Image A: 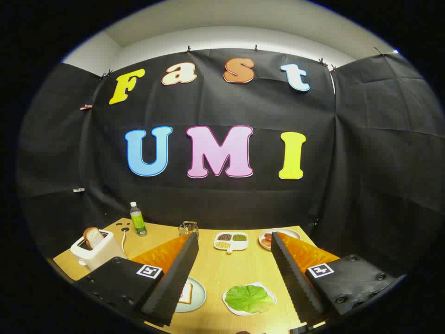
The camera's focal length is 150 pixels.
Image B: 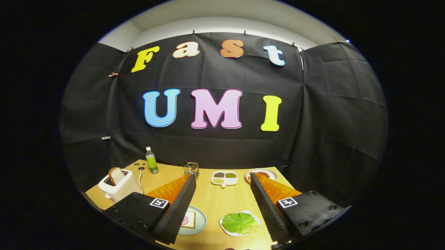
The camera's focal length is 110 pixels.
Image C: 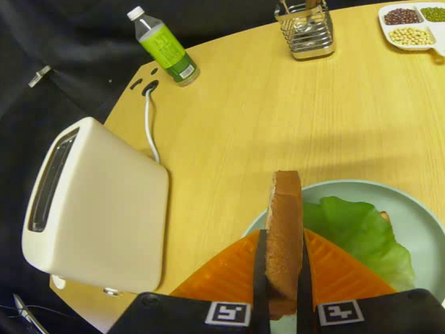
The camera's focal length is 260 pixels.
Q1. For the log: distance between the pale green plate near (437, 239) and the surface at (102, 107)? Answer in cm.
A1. Roughly 111.9 centimetres.

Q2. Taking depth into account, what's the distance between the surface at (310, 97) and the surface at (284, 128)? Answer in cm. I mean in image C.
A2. Roughly 6.8 centimetres.

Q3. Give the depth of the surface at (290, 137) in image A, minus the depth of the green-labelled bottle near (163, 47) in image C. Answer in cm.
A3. 36.1 centimetres.

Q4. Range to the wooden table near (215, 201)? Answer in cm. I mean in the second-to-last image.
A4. Roughly 43.7 centimetres.

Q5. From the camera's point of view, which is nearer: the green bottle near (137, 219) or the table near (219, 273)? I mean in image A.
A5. The table.

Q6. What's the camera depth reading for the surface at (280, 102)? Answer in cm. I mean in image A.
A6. Roughly 82.3 centimetres.

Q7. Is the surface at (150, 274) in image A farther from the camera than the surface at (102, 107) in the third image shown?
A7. No.

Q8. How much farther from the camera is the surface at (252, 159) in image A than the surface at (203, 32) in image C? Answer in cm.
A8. 21.2 centimetres.

